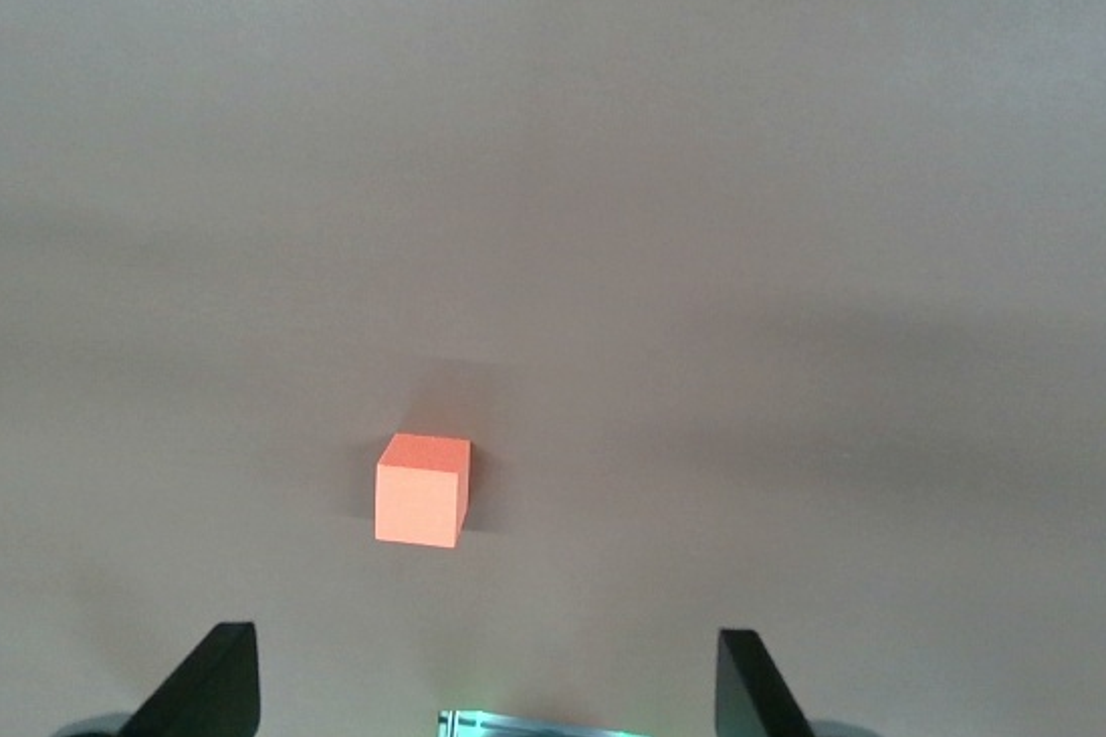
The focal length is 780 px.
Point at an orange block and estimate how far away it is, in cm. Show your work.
Pixel: (422, 491)
Edges: (416, 543), (427, 435)
Size in the image = √((427 - 416)² + (543 - 435)²) = 109 px
Real size ≈ 8.3 cm
Depth = focal length × real size / size in the image = 780 × 8.3 / 109 = 59.4 cm
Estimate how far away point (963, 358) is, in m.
0.57
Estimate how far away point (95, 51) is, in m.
0.54
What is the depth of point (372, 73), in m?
0.53
